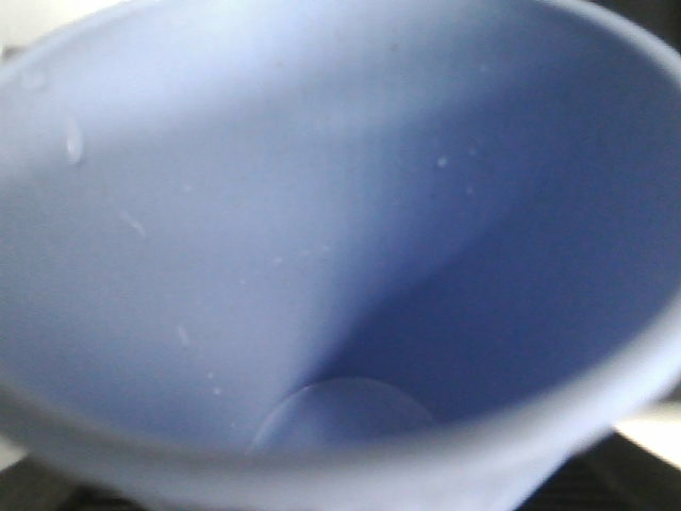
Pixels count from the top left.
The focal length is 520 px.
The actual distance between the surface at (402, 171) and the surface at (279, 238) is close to 2.9 cm.
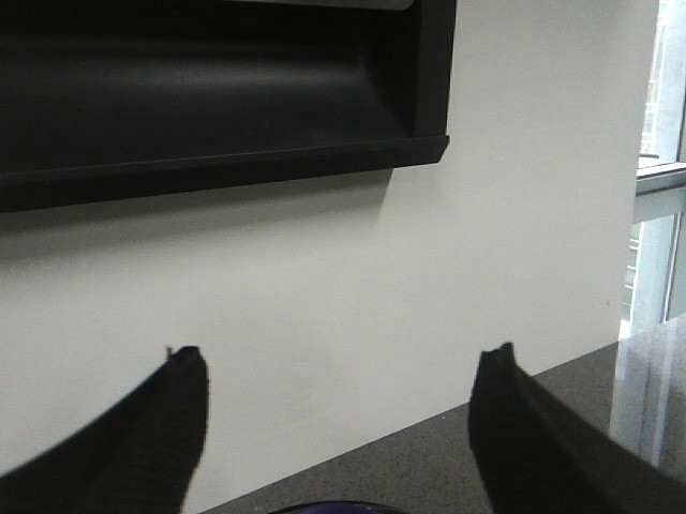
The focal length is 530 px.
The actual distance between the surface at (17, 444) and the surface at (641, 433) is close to 57.9 cm.
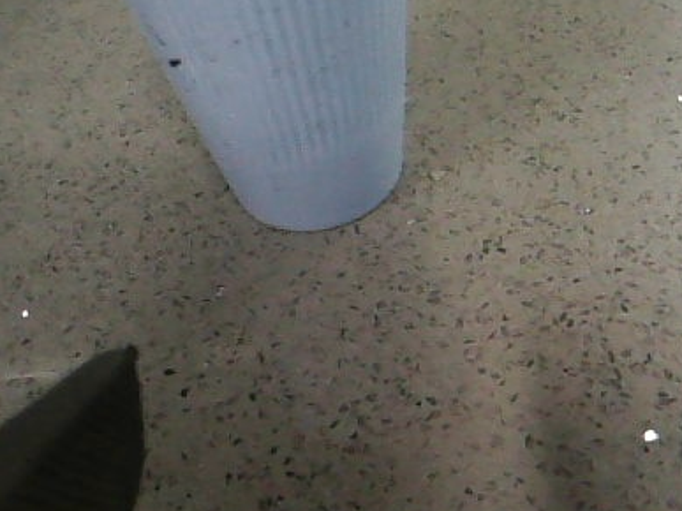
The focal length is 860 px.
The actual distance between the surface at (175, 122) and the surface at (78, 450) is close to 23.2 cm.
